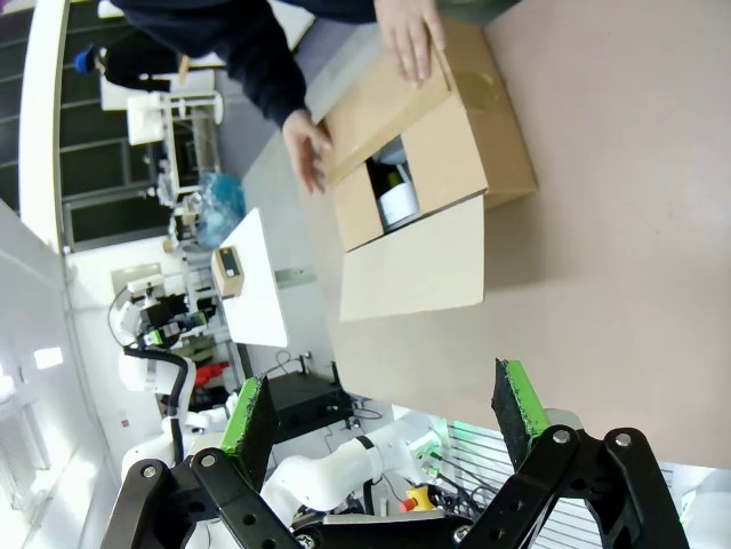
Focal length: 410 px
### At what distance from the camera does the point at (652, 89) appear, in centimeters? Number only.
32.4

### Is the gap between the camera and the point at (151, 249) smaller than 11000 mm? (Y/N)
Y

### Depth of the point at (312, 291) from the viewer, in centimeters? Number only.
317.8

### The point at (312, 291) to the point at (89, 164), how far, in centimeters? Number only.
369.6

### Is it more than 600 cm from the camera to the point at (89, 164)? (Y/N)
N

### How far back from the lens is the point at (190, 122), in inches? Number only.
167.4

